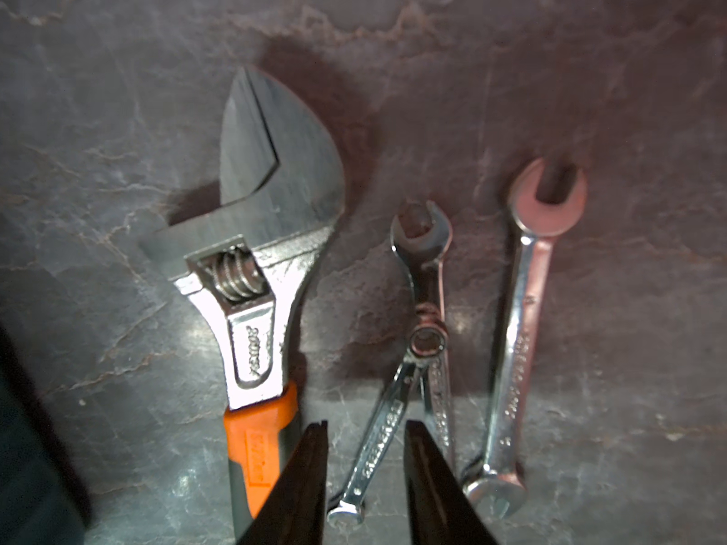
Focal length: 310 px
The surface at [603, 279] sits 9.2 centimeters from the camera.
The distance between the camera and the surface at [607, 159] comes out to 8.1 centimeters.
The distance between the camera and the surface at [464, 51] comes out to 7.4 centimeters.
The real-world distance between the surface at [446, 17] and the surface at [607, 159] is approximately 5.4 centimeters.
